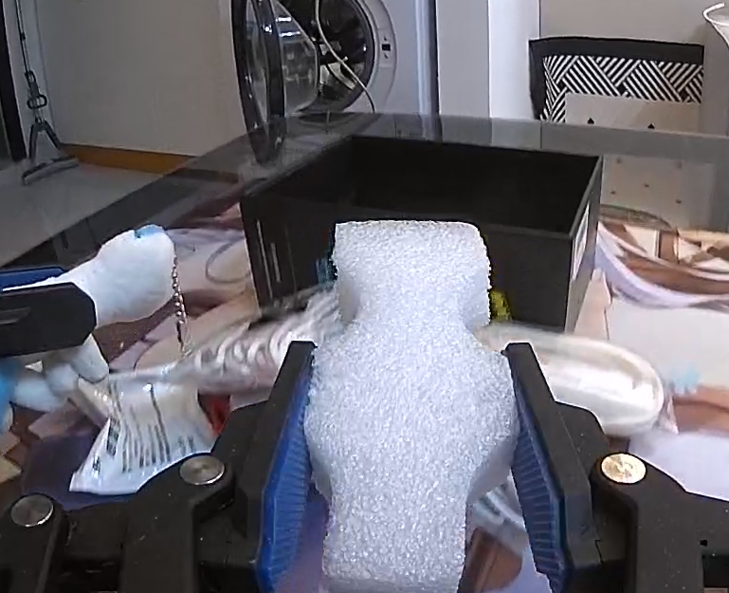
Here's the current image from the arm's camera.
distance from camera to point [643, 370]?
Roughly 227 mm
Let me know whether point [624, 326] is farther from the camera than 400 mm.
No
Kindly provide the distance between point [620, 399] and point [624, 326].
Roughly 99 mm
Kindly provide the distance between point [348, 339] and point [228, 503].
Roughly 47 mm
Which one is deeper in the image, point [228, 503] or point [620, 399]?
Point [620, 399]
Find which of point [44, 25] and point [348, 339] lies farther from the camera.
Point [44, 25]
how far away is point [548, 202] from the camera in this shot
Roughly 344 mm
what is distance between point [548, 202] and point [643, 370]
Roughly 149 mm
